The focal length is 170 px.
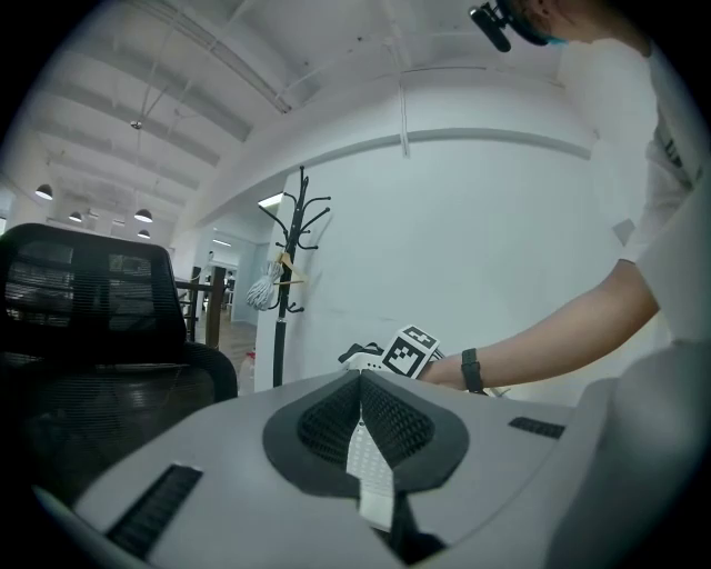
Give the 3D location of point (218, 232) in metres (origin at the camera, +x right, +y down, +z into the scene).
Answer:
(-3.920, -1.444, 3.681)

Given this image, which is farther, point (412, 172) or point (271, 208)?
point (271, 208)

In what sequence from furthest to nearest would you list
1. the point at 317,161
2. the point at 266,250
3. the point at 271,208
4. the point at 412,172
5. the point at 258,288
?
the point at 266,250
the point at 271,208
the point at 317,161
the point at 412,172
the point at 258,288

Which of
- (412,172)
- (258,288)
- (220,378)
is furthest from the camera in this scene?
(412,172)

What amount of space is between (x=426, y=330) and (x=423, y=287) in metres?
0.194

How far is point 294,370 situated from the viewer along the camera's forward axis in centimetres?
97.8

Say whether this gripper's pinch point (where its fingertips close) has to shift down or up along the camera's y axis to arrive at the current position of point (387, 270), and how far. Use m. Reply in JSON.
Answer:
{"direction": "up", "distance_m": 0.127}

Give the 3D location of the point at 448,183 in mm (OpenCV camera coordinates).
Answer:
(447, -528, 742)

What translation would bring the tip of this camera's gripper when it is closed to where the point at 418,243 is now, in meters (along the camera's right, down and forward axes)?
(0.261, -0.252, 0.661)

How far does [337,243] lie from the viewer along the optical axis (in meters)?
0.960

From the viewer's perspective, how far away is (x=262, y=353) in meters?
1.131

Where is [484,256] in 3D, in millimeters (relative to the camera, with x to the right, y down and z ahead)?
(543, -130, 644)

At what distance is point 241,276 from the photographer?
4364mm

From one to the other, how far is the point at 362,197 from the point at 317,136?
36.30 inches

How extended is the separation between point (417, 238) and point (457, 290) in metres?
0.307

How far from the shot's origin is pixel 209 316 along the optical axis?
173.4cm

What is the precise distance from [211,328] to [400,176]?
104.84 inches

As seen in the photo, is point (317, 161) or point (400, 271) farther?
point (317, 161)

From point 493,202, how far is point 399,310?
0.704 m

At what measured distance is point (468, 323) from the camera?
0.641 metres

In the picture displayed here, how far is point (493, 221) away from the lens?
638mm

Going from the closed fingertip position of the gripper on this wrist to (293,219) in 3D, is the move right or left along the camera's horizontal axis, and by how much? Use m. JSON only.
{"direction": "left", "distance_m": 0.359}

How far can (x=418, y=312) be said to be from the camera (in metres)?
0.732

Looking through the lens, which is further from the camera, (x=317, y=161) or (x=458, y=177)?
(x=317, y=161)

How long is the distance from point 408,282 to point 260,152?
2.430 m

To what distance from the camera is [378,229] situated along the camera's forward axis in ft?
2.836

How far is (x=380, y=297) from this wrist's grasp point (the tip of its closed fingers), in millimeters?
707
